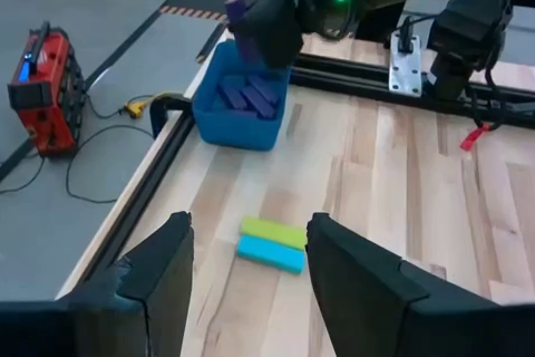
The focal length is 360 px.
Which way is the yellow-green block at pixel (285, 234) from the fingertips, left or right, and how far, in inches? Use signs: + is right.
+2.7
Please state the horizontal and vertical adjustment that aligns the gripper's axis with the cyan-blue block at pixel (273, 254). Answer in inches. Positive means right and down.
(+2.0, +7.0)
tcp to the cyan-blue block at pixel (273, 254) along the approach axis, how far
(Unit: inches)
9.9
